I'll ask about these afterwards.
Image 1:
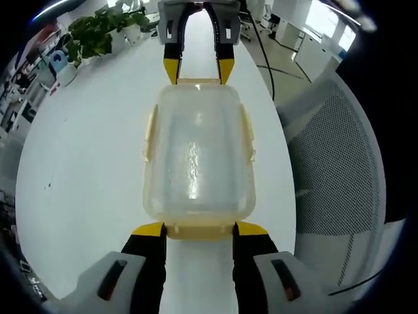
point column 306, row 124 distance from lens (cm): 21.9
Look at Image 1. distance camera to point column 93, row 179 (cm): 20.5
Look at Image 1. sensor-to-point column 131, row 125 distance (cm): 24.6
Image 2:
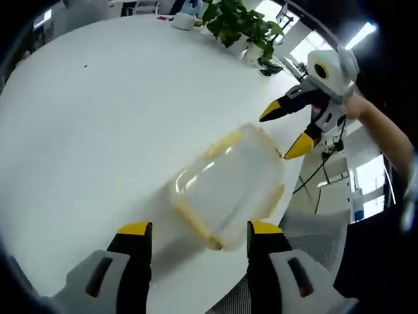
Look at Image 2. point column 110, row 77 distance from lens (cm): 20.9
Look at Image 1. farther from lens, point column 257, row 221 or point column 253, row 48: point column 253, row 48
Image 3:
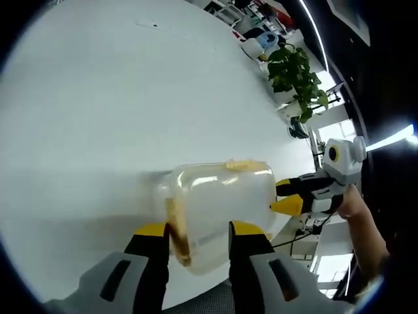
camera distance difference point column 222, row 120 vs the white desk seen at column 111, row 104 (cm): 12.4
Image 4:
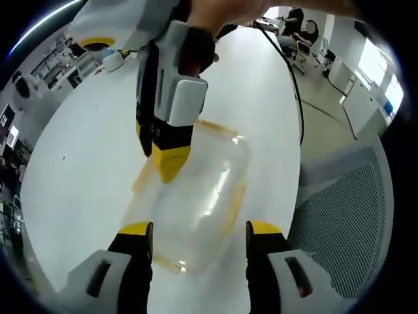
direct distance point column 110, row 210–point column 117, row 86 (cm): 43.9
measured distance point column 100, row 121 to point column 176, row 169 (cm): 35.9
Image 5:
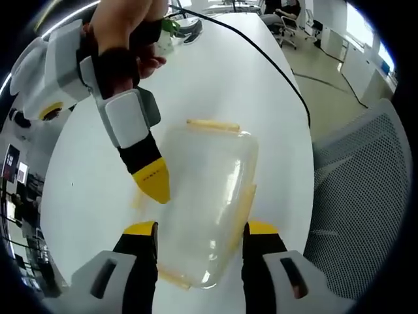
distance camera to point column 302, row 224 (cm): 14.4
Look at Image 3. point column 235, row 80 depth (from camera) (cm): 34.6
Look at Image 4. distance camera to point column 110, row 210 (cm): 19.6
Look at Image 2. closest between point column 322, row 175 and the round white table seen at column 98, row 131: round white table seen at column 98, row 131
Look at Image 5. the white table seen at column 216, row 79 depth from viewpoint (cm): 29.3
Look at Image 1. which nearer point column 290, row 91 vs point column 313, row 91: point column 313, row 91
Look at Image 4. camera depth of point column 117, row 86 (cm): 38.7
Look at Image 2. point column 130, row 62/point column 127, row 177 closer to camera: point column 127, row 177
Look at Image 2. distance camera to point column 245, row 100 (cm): 36.0
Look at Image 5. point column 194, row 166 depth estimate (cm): 21.6
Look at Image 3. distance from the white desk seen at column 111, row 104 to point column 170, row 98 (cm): 9.2
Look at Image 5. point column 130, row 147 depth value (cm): 7.8
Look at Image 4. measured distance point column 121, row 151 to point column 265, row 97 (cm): 35.7
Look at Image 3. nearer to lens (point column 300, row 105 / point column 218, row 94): point column 218, row 94
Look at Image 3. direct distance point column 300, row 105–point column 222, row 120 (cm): 48.0
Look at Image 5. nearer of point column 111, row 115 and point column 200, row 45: point column 111, row 115
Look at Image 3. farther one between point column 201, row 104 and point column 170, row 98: point column 201, row 104
